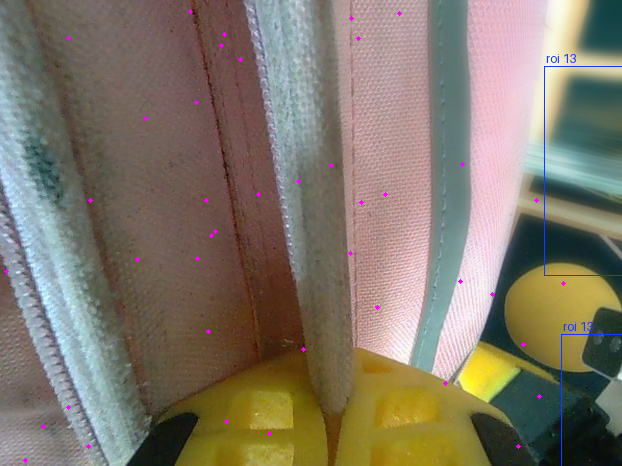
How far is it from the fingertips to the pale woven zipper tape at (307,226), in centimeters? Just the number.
4.8
